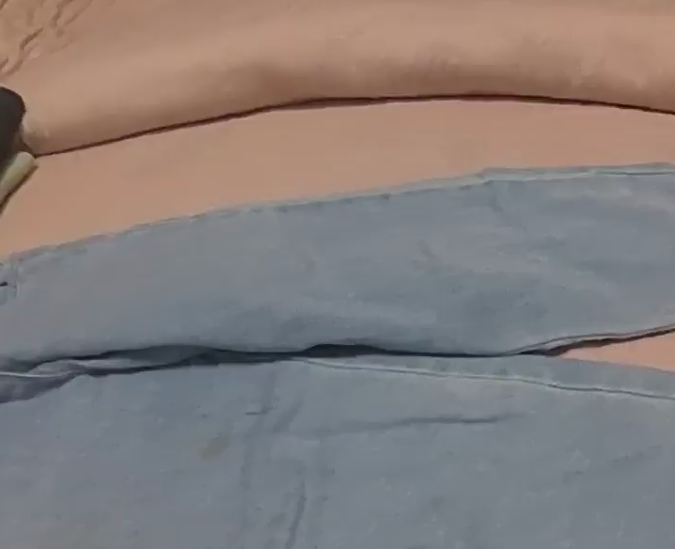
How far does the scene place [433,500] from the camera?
22.3 centimetres

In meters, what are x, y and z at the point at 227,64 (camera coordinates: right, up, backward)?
(-0.112, 0.207, -0.541)

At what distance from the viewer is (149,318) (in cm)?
32.4

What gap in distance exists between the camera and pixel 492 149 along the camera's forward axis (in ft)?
1.45

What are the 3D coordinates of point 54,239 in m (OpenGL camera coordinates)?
(-0.247, 0.040, -0.468)

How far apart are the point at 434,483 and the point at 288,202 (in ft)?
0.81

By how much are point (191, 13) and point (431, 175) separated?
19.20 inches

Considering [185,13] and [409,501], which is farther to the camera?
[185,13]

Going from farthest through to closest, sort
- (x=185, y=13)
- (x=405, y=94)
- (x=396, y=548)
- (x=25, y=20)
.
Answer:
(x=25, y=20) → (x=185, y=13) → (x=405, y=94) → (x=396, y=548)

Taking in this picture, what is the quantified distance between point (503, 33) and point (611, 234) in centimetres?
24.4

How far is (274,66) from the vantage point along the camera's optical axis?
20.91 inches

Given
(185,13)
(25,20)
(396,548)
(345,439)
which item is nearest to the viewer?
(396,548)

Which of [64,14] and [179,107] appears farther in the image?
[64,14]

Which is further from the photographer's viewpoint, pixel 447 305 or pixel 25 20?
pixel 25 20

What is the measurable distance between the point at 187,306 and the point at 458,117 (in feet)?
0.96

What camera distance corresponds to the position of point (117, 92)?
22.58 inches

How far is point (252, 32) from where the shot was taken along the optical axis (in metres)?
0.54

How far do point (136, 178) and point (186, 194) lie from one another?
80mm

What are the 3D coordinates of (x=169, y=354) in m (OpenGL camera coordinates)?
(-0.092, -0.040, -0.307)

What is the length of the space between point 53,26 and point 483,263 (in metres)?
0.93

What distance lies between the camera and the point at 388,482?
0.765ft

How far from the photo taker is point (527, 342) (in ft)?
0.90

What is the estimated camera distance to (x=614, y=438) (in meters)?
0.23
